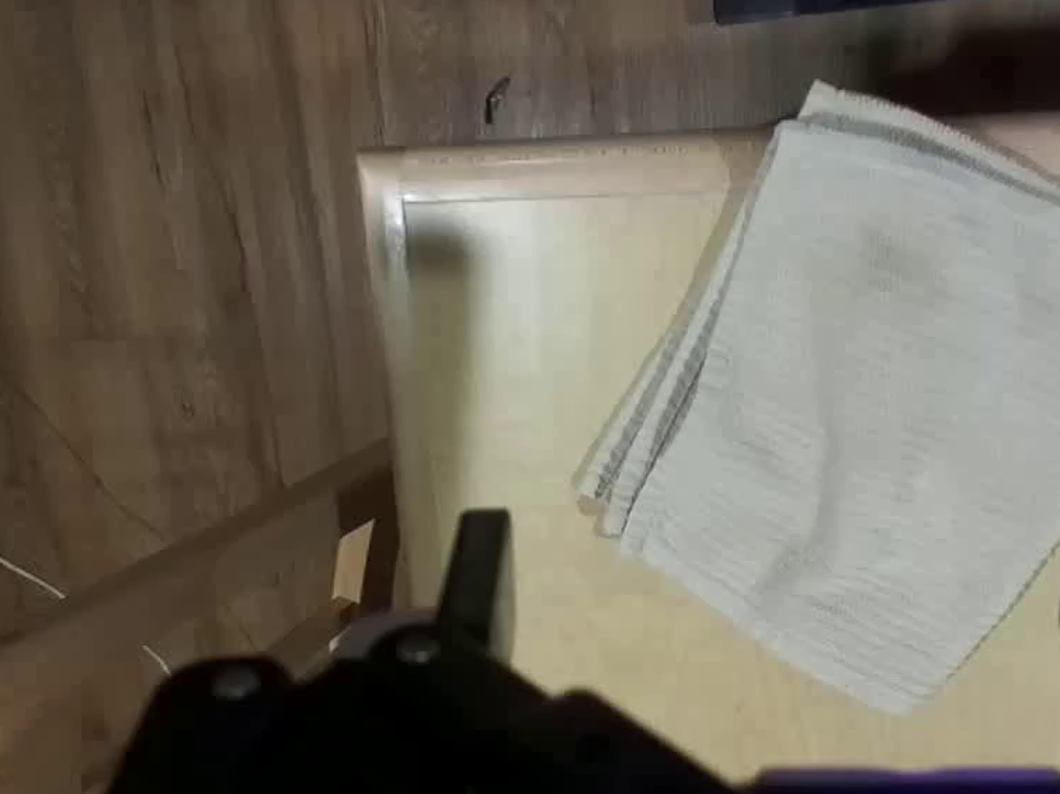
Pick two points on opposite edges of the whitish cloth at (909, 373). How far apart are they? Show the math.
Real size ~ 22.5 cm
Endpoints: (756, 637), (1030, 167)
Apparent size = sqrt((1030 - 756)**2 + (637 - 167)**2) = 544 px
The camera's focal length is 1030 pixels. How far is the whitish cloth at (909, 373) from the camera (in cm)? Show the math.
Distance from the camera = focal length * real size / apparent size = 1030 * 22.5 / 544 = 42.6 cm
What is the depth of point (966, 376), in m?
0.415
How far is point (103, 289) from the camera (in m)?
1.528
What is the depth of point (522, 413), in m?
0.485
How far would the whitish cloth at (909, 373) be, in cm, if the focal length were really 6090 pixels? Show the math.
Distance from the camera = focal length * real size / apparent size = 6090 * 22.5 / 544 = 251.9 cm
